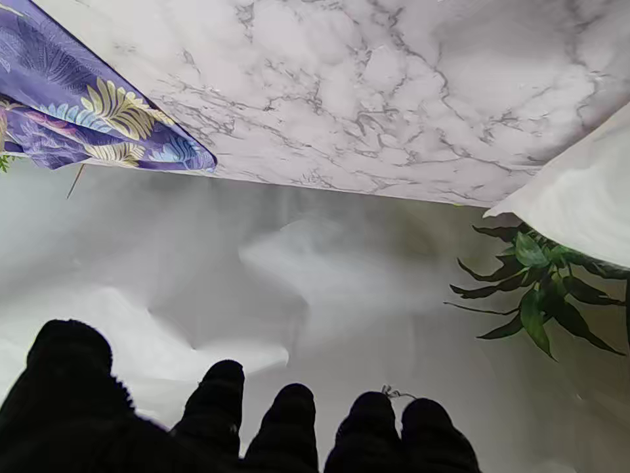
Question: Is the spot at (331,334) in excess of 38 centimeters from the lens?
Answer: Yep

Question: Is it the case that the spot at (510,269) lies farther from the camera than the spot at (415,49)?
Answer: Yep

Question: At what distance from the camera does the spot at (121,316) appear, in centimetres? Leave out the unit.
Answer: 69.2

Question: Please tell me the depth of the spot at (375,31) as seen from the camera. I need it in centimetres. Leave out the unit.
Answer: 18.4

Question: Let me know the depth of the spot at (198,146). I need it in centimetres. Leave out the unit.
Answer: 38.1

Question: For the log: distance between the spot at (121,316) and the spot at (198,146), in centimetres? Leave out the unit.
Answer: 49.1

